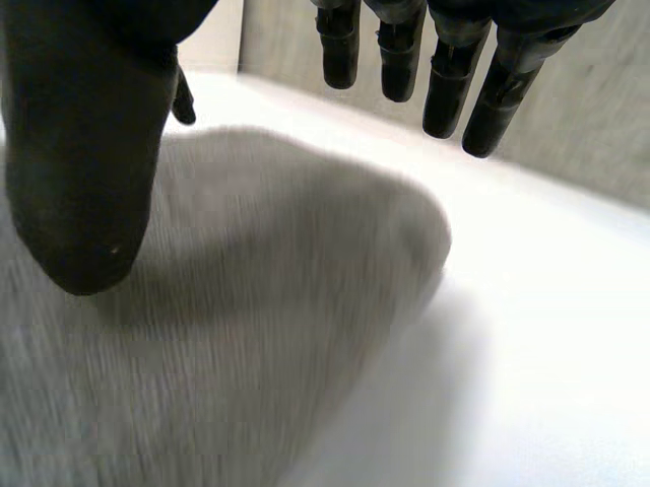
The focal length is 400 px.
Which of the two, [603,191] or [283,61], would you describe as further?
[283,61]

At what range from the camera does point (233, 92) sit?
2.311ft

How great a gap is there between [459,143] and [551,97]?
5.61 inches

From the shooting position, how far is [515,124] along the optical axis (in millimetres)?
600

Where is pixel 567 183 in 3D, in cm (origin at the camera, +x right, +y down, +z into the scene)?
(35.9, -8.3, 57.9)

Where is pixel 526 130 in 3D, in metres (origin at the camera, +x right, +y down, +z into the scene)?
(0.306, -0.164, 0.594)

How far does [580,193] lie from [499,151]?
5.16 inches

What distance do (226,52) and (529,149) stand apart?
2.102 feet

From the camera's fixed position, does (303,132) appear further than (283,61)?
No

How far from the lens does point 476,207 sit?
41.7 centimetres

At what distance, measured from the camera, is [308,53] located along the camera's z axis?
31.43 inches

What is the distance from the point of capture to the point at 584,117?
21.45 inches

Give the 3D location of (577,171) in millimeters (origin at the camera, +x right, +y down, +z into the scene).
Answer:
(366, -98, 567)

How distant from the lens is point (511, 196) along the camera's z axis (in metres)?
0.47

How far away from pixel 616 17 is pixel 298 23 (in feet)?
1.75

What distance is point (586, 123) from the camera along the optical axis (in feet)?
1.79

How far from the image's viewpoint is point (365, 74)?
732 mm

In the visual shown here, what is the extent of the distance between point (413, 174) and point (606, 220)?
234 millimetres

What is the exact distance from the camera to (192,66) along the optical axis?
81.4 centimetres

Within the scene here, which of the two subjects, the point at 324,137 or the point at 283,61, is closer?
the point at 324,137

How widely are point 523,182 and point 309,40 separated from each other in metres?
0.50
